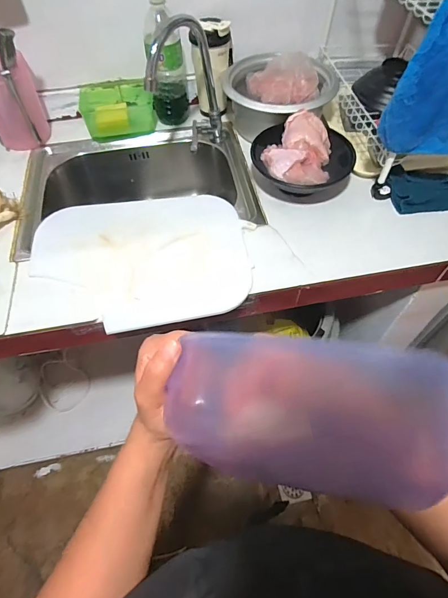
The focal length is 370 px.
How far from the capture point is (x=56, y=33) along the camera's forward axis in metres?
0.733

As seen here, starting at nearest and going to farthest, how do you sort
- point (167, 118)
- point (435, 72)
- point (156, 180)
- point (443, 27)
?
1. point (443, 27)
2. point (435, 72)
3. point (167, 118)
4. point (156, 180)

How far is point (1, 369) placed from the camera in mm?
1180

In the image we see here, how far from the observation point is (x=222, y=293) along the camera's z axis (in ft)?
2.017

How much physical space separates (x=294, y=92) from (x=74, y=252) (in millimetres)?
536

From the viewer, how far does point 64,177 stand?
0.792m

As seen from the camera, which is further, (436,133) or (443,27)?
(436,133)

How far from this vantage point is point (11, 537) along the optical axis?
1.161m

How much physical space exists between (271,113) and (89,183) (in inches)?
17.56

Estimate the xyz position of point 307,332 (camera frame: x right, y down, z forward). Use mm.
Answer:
(220, 85, 980)

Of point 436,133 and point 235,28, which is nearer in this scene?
point 436,133

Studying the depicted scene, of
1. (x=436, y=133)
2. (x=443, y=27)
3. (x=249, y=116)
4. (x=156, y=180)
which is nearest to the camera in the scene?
(x=443, y=27)

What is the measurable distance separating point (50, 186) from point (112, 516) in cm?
69.4

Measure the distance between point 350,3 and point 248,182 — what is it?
464mm

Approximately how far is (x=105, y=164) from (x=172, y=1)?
1.193 feet

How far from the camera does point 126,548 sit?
11.69 inches

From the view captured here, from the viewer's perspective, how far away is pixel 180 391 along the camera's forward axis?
0.266 metres

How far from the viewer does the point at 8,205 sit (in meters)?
0.684

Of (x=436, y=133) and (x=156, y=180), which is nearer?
(x=436, y=133)

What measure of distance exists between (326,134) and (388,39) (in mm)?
386

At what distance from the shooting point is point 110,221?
0.680 m

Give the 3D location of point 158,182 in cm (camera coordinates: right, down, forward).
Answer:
(-17.1, -30.6, 95.2)

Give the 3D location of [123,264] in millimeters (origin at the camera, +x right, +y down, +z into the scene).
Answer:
(-176, -62, 644)
